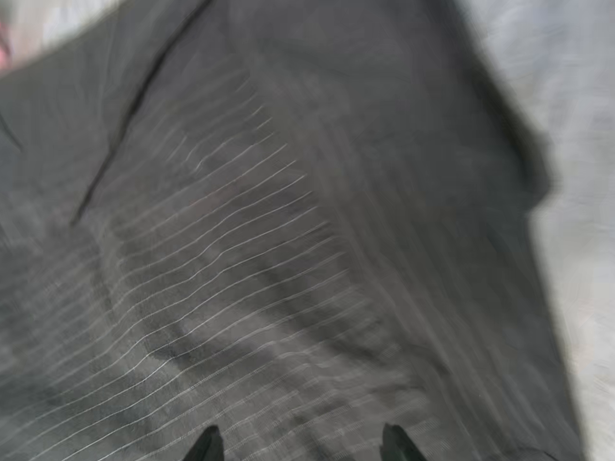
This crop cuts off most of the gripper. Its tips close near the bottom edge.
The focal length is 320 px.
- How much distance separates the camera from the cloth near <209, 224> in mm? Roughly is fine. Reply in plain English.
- Estimated at 250 mm.
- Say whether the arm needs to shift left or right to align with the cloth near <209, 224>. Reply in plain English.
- From what I can see, left.
